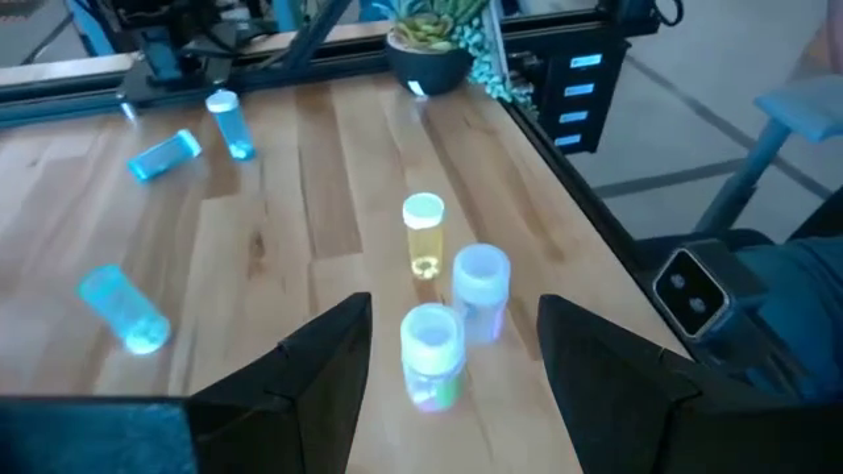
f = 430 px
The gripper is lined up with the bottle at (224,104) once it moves 19.1 centimetres to the left and 4.0 centimetres up.
